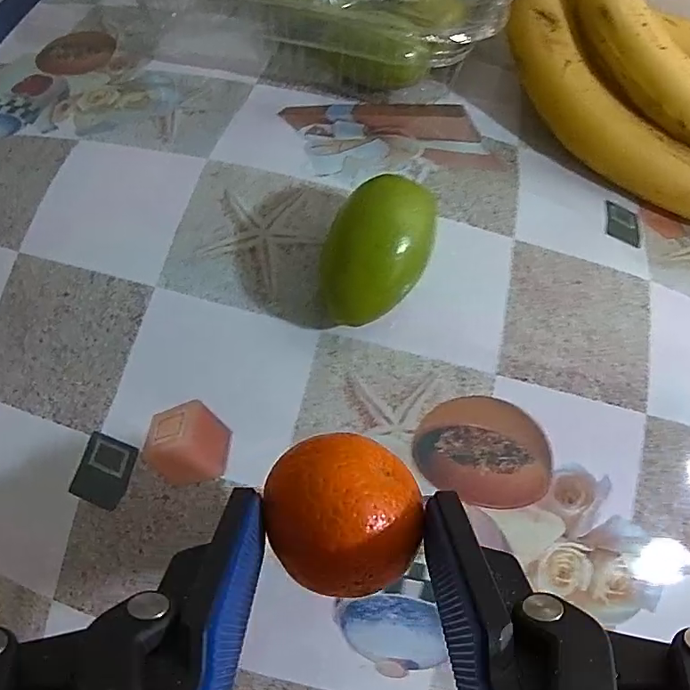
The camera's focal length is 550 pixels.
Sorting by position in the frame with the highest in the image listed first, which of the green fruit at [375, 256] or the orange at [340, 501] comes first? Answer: the green fruit
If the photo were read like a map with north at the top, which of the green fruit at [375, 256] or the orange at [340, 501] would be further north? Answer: the green fruit
